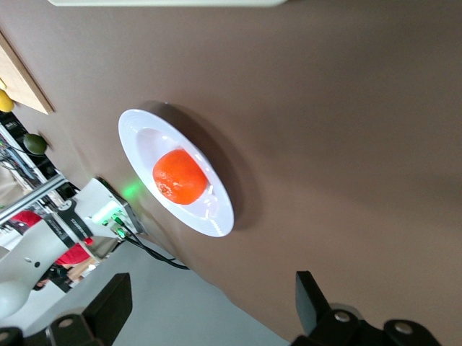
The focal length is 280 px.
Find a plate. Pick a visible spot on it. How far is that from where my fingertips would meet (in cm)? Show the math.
Where the fingertips would meet: at (214, 275), depth ≈ 16.4 cm
Plate: at (148, 137), depth ≈ 39.7 cm
Forward = object depth − fingertip depth = 39.7 − 16.4 = 23.3 cm
Right of the fingertips ≈ -10.9 cm
Down from the fingertips ≈ -11.2 cm
Straight-line distance = √(forward² + right² + down²) = √(23.3² + (-10.9)² + (-11.2)²) = 28.1 cm
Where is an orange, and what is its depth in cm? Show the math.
Pixel: (180, 179)
Edge pixels: (161, 158), (197, 198)
Size in the image = √((197 − 161)² + (198 − 158)²) = 54 px
True size ≈ 7.0 cm
Depth = focal length × true size / size in the image = 280 × 7.0 / 54 = 36.3 cm
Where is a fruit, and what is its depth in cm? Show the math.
Pixel: (36, 144)
Edge pixels: (32, 153), (37, 135)
Size in the image = √((37 − 32)² + (153 − 135)²) = 19 px
True size ≈ 7.3 cm
Depth = focal length × true size / size in the image = 280 × 7.3 / 19 = 107.6 cm
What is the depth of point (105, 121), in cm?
52.9
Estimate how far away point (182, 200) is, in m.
0.367
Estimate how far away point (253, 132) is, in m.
0.281
